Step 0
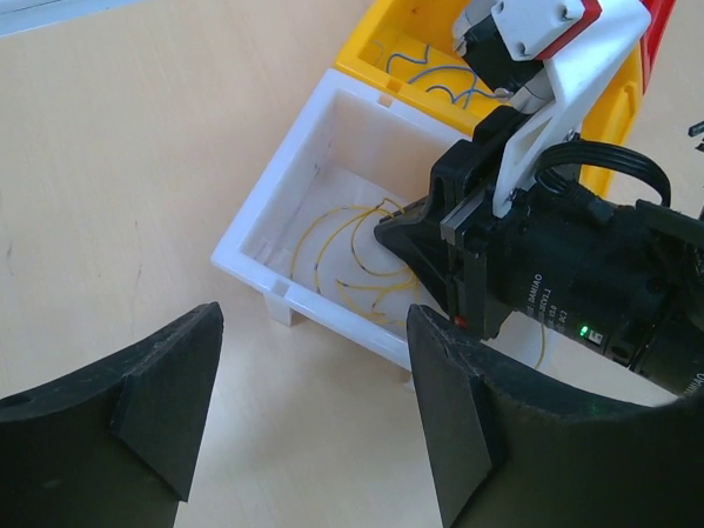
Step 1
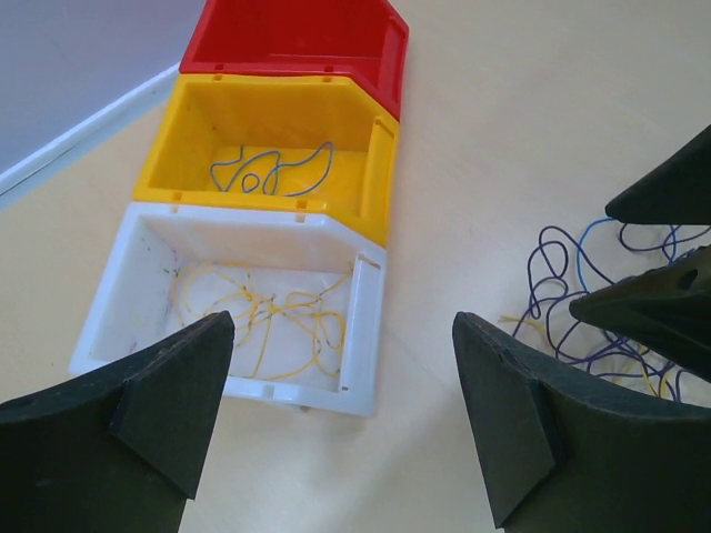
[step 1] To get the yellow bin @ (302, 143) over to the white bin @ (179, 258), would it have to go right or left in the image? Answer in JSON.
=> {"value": "left"}
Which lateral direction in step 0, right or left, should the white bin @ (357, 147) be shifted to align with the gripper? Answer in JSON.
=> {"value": "left"}
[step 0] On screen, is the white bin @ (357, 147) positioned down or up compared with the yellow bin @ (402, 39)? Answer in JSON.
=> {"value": "down"}
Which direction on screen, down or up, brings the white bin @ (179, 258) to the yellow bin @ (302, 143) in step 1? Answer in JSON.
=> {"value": "up"}
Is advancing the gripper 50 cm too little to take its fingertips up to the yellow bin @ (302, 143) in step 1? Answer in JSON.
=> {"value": false}
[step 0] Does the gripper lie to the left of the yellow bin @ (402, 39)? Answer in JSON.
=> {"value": true}
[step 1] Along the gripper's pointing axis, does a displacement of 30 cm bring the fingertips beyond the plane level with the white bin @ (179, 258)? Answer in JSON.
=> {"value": true}
